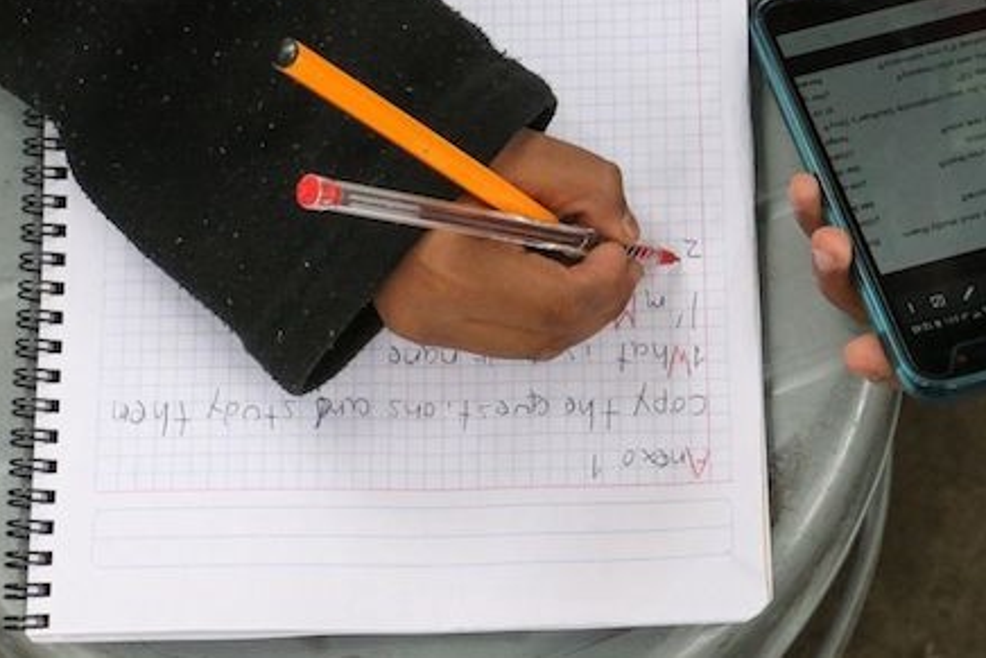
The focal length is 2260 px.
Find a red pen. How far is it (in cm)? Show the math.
Pixel: (460, 220)
Edges: (297, 188), (677, 261)
Apparent size = √((677 − 297)² + (261 − 188)²) = 387 px
Real size ≈ 11.3 cm
Depth = focal length × real size / apparent size = 2260 × 11.3 / 387 = 66.0 cm
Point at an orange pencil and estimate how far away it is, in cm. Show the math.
Pixel: (403, 130)
Edges: (279, 50), (557, 220)
Apparent size = √((557 − 279)² + (220 − 50)²) = 326 px
Real size ≈ 9.5 cm
Depth = focal length × real size / apparent size = 2260 × 9.5 / 326 = 65.9 cm
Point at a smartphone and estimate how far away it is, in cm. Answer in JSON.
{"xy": [950, 177], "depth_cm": 74.9}
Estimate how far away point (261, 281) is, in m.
0.690
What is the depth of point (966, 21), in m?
0.762
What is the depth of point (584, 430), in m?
0.737
